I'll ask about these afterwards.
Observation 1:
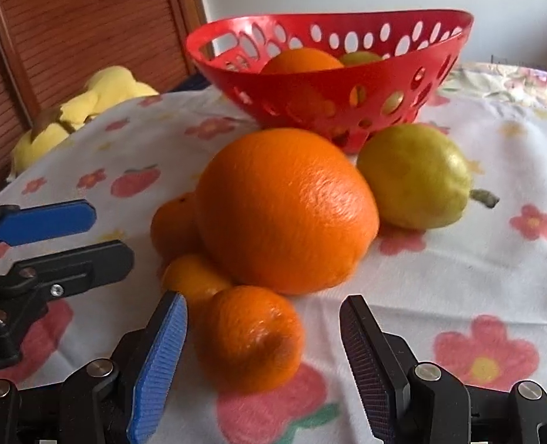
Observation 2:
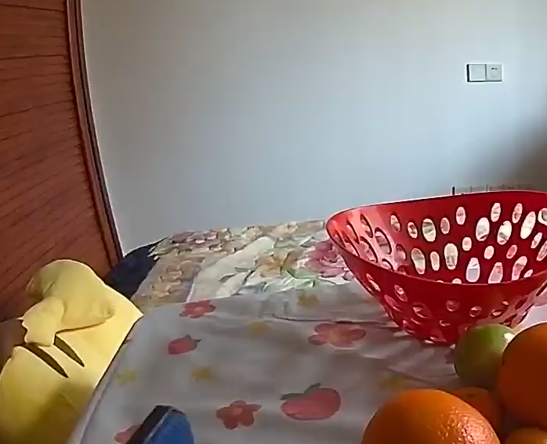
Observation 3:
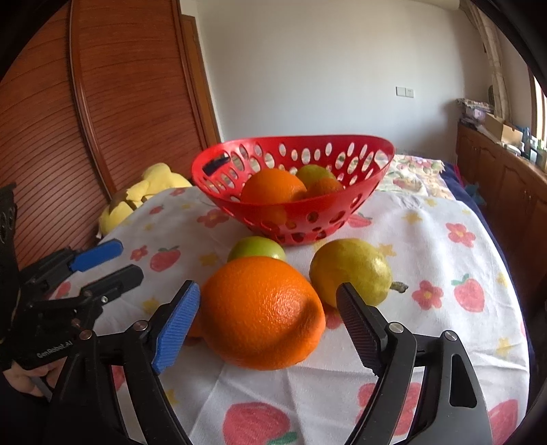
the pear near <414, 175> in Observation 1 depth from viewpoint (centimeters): 17.3
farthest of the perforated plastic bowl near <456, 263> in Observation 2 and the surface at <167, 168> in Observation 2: surface at <167, 168> in Observation 2
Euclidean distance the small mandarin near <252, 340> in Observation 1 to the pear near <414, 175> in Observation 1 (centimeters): 11.2
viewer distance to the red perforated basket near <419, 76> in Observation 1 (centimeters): 20.4
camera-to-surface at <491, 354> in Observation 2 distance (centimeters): 31.8
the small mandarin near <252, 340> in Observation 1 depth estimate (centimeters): 12.9
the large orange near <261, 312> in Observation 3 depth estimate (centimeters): 10.5
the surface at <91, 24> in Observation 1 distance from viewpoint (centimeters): 83.7
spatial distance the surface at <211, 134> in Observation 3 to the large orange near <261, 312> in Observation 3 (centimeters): 229.7
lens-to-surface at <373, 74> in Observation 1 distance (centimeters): 19.0
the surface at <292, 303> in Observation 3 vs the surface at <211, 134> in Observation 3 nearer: surface at <292, 303> in Observation 3
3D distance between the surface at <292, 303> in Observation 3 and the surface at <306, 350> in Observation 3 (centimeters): 3.2
